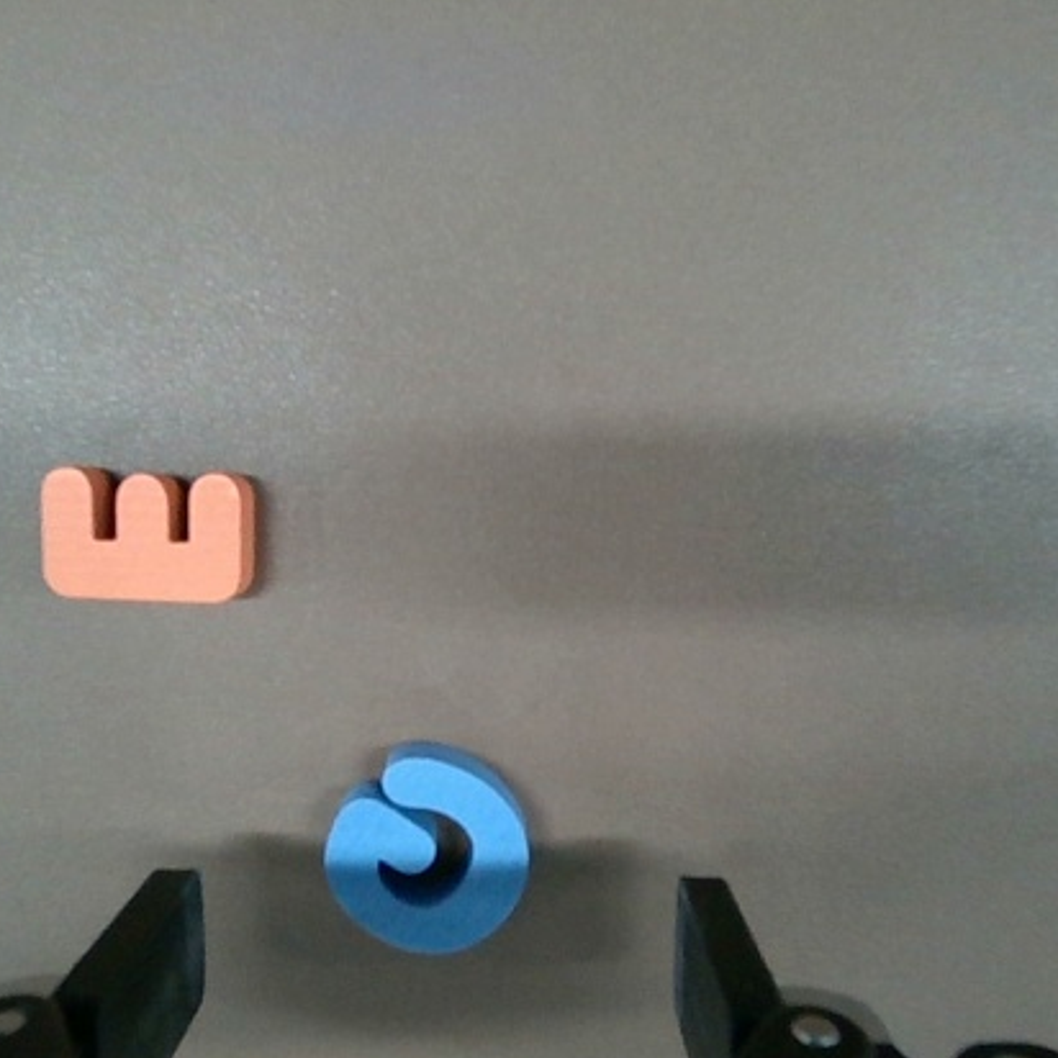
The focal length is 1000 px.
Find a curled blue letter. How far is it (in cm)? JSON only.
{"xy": [422, 900], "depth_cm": 16.1}
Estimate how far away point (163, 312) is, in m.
0.157
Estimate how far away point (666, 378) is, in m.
0.156
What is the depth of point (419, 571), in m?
0.161
